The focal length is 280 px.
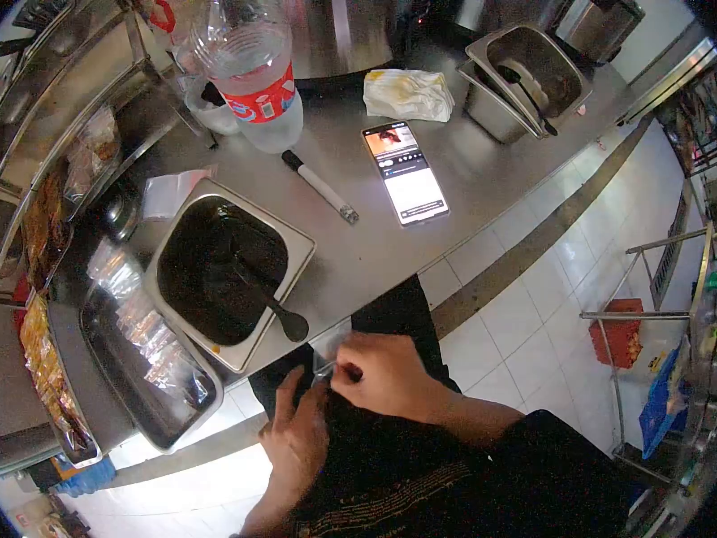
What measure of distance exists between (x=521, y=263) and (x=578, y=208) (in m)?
0.714

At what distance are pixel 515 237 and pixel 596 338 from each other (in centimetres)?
95.3

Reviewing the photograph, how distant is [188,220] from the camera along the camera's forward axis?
0.889ft

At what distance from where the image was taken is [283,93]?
23.4 centimetres

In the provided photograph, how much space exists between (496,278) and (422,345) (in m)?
0.898

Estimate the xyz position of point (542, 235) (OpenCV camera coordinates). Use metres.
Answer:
(1.039, -0.183, 1.299)

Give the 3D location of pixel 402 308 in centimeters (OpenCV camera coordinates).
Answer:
(8.8, 7.9, 54.5)

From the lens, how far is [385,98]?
1.212 ft

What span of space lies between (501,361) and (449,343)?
13.33 inches

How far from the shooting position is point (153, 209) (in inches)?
14.08

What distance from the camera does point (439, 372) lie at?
50.7 cm

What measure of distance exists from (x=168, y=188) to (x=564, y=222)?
1876mm

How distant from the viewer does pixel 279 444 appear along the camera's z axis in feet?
0.879

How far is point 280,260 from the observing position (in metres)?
0.266

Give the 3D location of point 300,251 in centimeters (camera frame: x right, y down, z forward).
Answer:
(-5.6, -1.7, 26.5)

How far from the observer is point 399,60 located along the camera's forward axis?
380 mm

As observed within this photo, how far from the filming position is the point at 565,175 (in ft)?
4.485
